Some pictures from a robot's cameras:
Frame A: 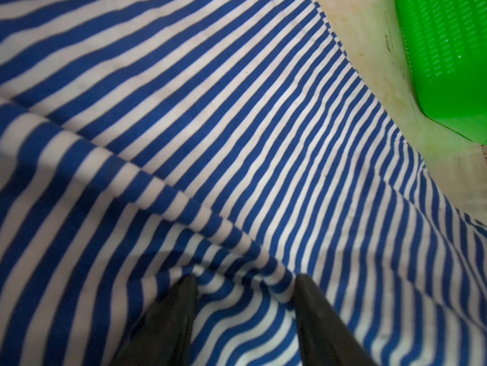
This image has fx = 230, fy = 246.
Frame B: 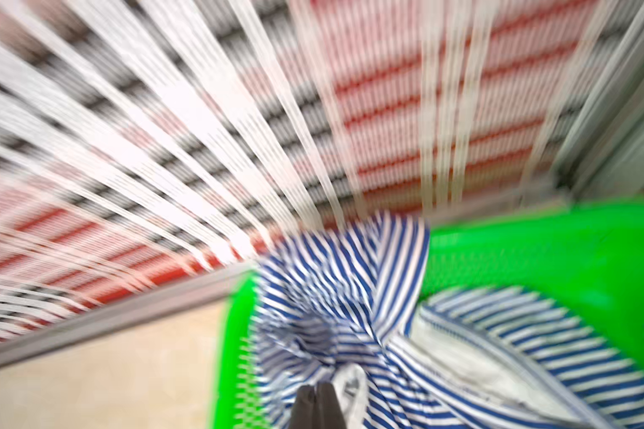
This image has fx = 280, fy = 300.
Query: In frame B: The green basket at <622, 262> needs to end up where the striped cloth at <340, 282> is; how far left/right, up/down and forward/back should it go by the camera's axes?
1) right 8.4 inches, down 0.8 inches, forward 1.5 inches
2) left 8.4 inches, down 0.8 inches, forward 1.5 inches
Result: 2
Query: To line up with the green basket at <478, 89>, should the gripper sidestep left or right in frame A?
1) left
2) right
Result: 2
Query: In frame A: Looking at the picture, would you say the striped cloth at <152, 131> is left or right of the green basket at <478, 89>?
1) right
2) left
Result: 2
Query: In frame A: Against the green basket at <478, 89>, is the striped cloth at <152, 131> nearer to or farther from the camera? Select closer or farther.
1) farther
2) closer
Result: 2
